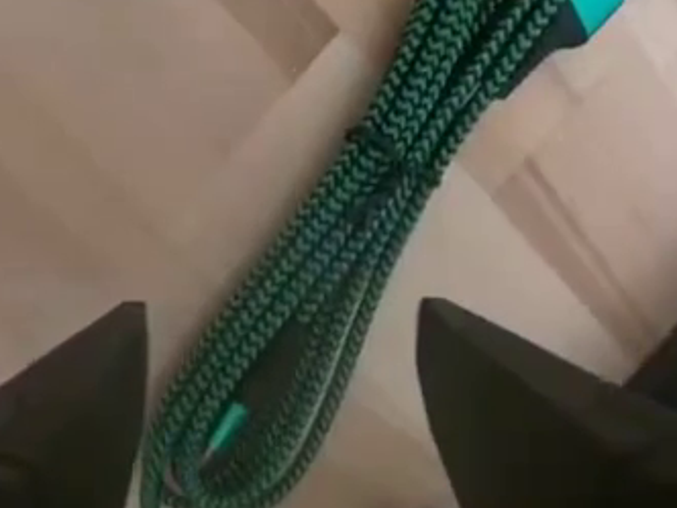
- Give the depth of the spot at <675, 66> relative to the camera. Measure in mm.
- Roughly 161 mm from the viewpoint.
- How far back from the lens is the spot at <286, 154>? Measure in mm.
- Depth: 129 mm.
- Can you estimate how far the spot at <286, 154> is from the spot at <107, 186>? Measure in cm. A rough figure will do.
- Around 4 cm, point to point.
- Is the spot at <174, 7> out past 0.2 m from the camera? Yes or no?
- No.
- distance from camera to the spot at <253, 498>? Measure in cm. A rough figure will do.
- That's 15 cm.
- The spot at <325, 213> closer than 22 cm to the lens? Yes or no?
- Yes.
